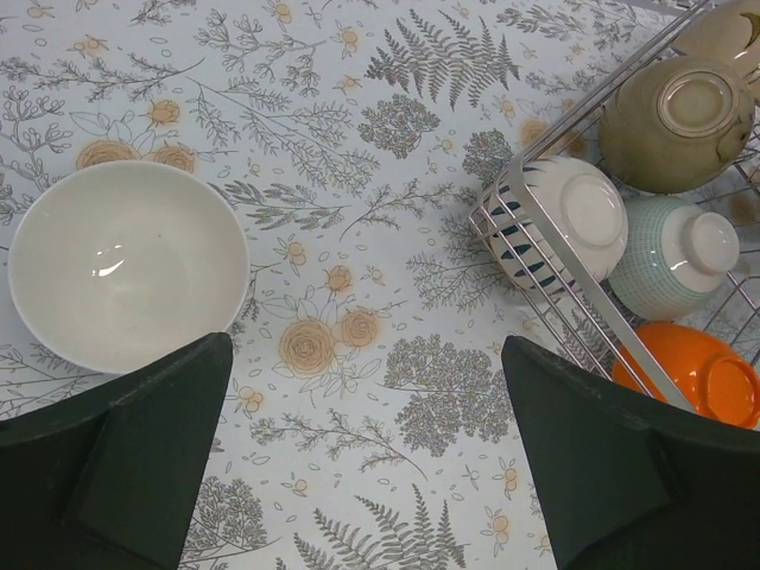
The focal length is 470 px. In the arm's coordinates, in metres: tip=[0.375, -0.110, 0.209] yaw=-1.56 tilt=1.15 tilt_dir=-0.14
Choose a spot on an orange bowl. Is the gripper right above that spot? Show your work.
Orange bowl: pixel (710, 374)
Where the gripper would land: (280, 379)
Gap right in the picture ≈ 0.293 m
Gap up in the picture ≈ 0.006 m
Picture right, in the arm's axes = (cos(yaw), sin(yaw)) = (cos(-1.56), sin(-1.56)) = (0.011, -1.000)
Picture up, in the arm's axes = (-sin(yaw), cos(yaw)) = (1.000, 0.011)
Move = gap right × picture right + gap up × picture up = 0.293 × (0.011, -1.000) + 0.006 × (1.000, 0.011) = (0.009, -0.293) m
New position = tip + move = (0.375, -0.110) + (0.009, -0.293) = (0.384, -0.403) m
Length of the move = √(0.009² + (-0.293)²) = 0.293 m
Lined up (within 0.02 m)? 0.293 ≥ 0.02, so no
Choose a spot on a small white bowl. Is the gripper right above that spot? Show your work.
Small white bowl: pixel (127, 261)
Where the gripper would land: (280, 379)
Gap right in the picture ≈ -0.102 m
Gap up in the picture ≈ 0.069 m
Picture right, in the arm's axes = (cos(yaw), sin(yaw)) = (cos(-1.56), sin(-1.56)) = (0.011, -1.000)
Picture up, in the arm's axes = (-sin(yaw), cos(yaw)) = (1.000, 0.011)
Move = gap right × picture right + gap up × picture up = -0.102 × (0.011, -1.000) + 0.069 × (1.000, 0.011) = (0.068, 0.103) m
New position = tip + move = (0.375, -0.110) + (0.068, 0.103) = (0.443, -0.007) m
Length of the move = √(0.068² + 0.103²) = 0.123 m
Lined up (within 0.02 m)? 0.123 ≥ 0.02, so no
